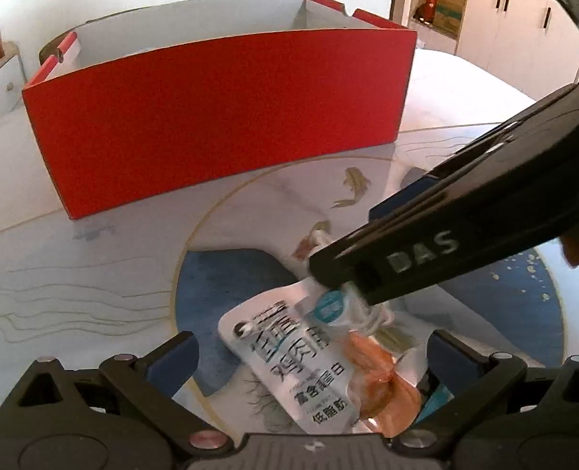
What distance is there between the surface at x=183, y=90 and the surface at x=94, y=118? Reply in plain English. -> Straight line: 0.059 metres.
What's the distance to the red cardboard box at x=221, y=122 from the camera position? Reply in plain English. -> Approximately 0.229 metres.
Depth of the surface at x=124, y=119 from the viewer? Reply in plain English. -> I'd say 0.199 metres.
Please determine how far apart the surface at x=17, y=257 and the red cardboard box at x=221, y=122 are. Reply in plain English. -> Around 0.182 metres, point to point.
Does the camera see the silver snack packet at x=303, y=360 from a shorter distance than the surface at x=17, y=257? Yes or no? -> Yes
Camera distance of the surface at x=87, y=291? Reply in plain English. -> Close to 0.190 metres.
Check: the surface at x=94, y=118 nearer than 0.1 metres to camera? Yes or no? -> No
